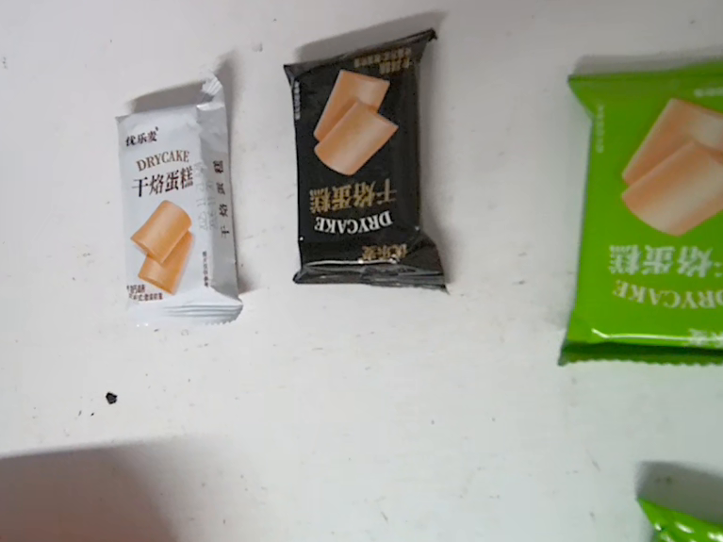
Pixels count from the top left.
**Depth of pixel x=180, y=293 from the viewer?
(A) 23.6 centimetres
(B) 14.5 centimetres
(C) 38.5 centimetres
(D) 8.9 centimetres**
(A) 23.6 centimetres

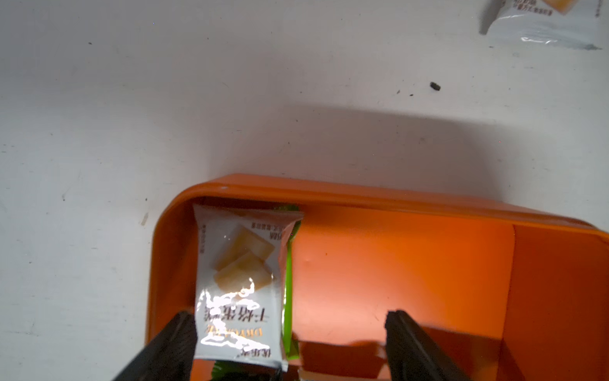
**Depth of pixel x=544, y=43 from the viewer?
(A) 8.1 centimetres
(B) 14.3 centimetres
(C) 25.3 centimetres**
(B) 14.3 centimetres

